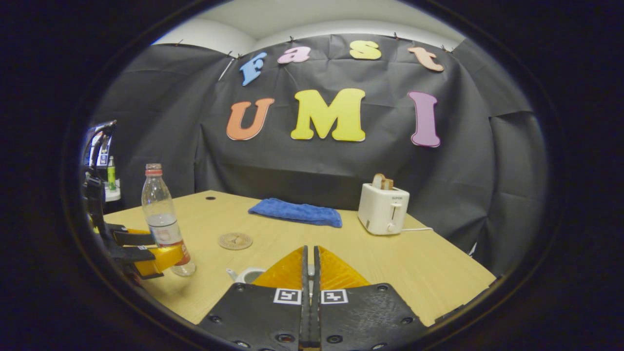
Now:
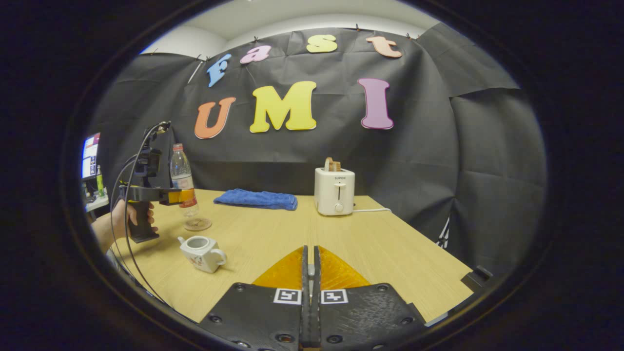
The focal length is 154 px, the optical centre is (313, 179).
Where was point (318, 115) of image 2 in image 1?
[366, 127]
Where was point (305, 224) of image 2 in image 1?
[354, 243]
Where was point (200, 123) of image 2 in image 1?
[233, 123]
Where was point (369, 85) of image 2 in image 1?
[419, 99]
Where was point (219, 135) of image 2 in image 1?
[255, 138]
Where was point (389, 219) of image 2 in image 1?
[434, 240]
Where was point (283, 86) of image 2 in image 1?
[329, 91]
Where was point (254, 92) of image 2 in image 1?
[297, 95]
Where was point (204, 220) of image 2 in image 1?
[243, 236]
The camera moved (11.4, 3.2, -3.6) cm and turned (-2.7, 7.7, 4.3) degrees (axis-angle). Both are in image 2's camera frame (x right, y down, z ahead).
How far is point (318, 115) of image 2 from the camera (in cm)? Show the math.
Same point in image 1: (366, 127)
Lens distortion: too large to triangulate
Estimated depth: about 68.8 cm
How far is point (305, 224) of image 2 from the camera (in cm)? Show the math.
Same point in image 1: (354, 243)
Lens distortion: too large to triangulate
Estimated depth: about 45.6 cm
